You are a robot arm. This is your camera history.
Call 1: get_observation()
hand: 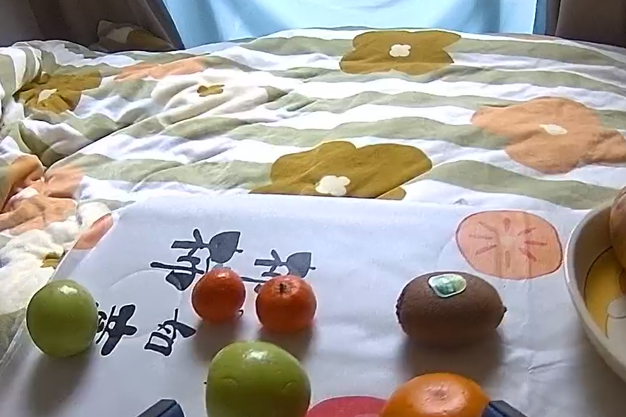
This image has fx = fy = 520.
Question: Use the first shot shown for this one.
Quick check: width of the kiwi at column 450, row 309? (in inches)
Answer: roughly 1.8 in

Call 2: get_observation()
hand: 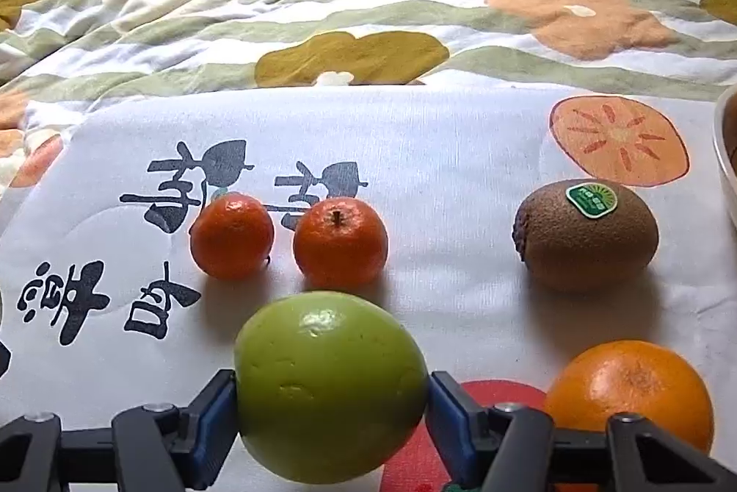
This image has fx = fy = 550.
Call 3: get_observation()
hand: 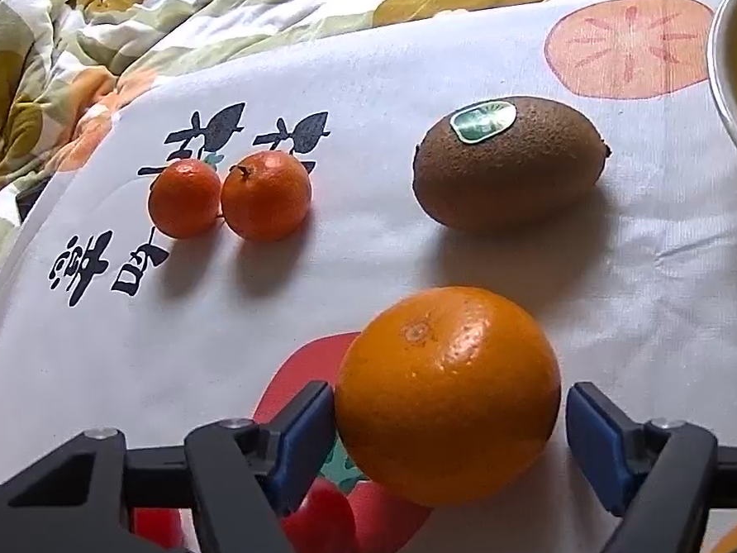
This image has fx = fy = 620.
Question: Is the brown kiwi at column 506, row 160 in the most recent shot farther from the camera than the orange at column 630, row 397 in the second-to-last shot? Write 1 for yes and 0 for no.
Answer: 1

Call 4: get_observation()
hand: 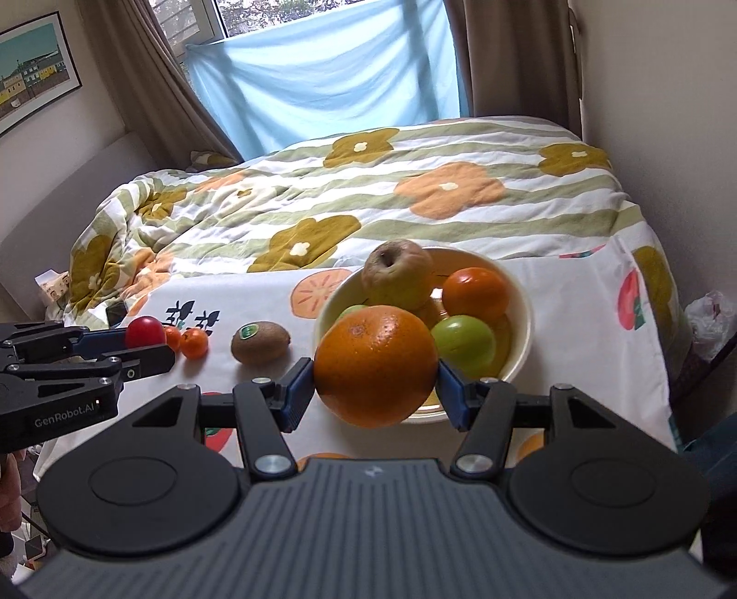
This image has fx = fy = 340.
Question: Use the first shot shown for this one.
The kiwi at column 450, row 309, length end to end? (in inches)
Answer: roughly 2.6 in

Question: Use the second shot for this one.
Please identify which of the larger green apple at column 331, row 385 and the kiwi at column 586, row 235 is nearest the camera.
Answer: the larger green apple

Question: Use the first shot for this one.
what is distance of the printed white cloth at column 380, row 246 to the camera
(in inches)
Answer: roughly 15.3 in

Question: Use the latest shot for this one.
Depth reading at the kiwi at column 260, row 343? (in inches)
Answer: roughly 13.1 in

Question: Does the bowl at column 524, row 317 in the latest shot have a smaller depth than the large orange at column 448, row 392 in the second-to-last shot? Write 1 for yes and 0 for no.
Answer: 0

